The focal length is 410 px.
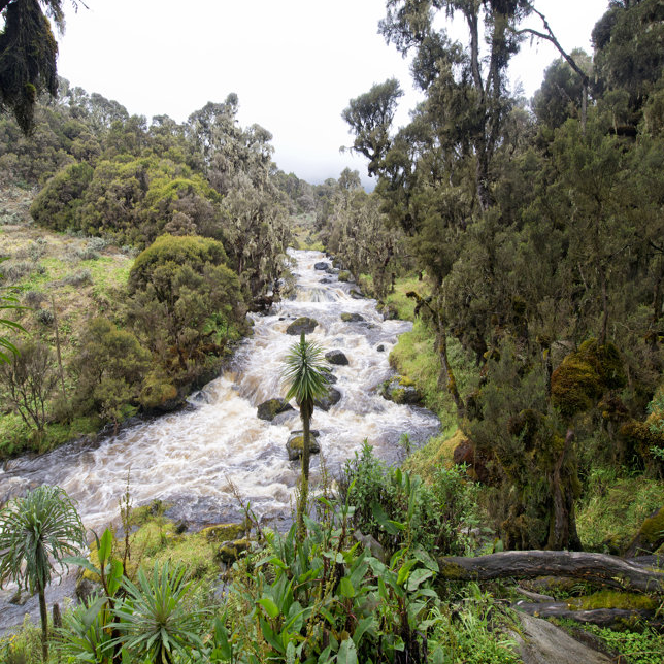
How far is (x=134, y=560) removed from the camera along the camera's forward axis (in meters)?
6.08

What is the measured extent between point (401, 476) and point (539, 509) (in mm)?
2026

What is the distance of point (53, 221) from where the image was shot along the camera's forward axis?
11.7m

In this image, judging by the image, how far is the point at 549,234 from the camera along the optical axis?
7.17 meters

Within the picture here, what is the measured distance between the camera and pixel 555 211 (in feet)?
24.0

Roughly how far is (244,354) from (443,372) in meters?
5.62

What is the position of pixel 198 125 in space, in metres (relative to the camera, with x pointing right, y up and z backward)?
(-7.17, 11.12, -20.80)

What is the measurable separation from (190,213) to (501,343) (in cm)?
1234

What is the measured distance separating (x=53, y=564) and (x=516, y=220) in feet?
31.6

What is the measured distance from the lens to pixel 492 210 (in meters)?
8.74

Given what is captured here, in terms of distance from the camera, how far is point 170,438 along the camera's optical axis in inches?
340

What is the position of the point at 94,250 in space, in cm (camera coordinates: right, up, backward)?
(-741, 260, -1232)

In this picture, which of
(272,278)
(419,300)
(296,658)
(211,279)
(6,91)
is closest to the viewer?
(296,658)

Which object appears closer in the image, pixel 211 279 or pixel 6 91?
pixel 6 91

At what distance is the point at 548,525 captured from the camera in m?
4.33

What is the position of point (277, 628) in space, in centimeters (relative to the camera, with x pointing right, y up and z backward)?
(-28, -147, -219)

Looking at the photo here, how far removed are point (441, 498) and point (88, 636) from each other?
2686mm

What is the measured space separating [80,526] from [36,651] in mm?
1433

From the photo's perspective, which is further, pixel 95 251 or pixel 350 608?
pixel 95 251

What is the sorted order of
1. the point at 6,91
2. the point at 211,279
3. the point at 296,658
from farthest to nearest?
the point at 211,279, the point at 6,91, the point at 296,658

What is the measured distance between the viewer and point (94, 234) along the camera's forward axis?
12.9 meters

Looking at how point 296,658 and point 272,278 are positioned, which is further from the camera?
point 272,278

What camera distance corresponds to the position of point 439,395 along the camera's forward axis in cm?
955
